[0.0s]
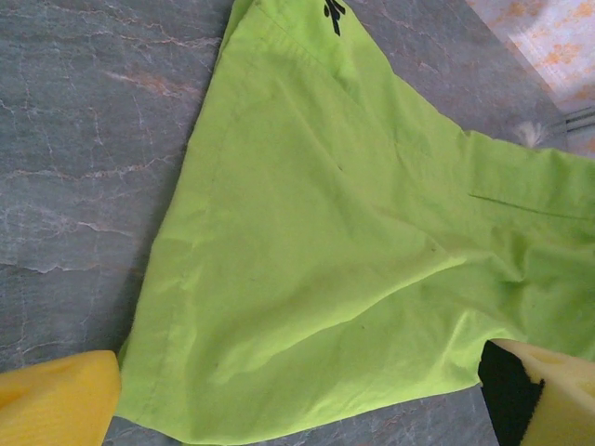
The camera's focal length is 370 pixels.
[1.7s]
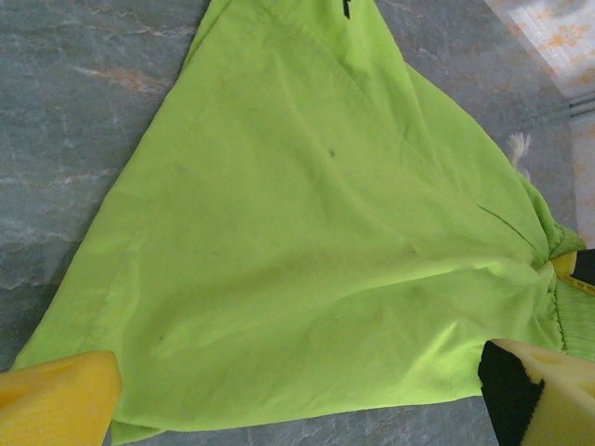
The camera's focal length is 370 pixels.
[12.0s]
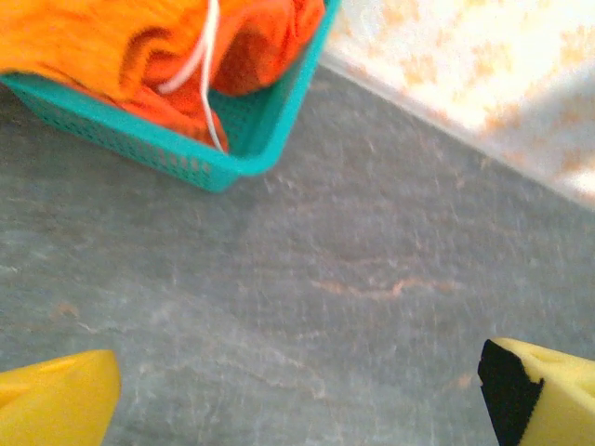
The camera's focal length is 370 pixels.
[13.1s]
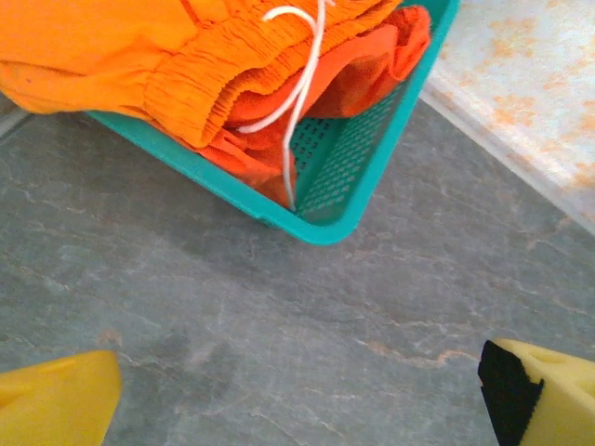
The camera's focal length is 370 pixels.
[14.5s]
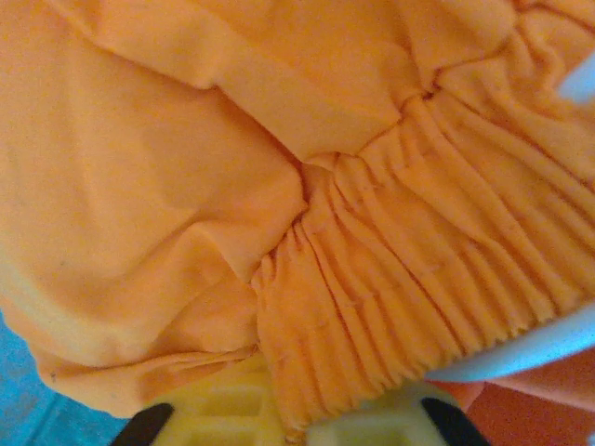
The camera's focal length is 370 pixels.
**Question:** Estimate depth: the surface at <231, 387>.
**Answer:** The surface at <231, 387> sits about 0.071 m away.

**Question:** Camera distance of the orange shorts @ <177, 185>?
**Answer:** About 0.088 m from the camera.

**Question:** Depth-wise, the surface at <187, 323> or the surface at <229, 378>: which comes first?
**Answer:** The surface at <229, 378> is closest.

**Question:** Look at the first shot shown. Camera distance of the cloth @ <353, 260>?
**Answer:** The cloth @ <353, 260> sits about 0.247 m away.

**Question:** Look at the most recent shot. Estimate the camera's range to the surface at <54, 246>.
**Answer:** The camera is 0.092 m from the surface at <54, 246>.

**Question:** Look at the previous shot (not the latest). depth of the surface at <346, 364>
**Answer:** The camera is 0.341 m from the surface at <346, 364>.

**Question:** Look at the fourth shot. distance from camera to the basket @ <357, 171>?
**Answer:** 0.294 m.

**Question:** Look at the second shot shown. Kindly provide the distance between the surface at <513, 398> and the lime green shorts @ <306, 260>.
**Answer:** They're about 0.147 m apart.

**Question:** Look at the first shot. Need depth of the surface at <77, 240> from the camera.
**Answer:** 0.167 m from the camera.

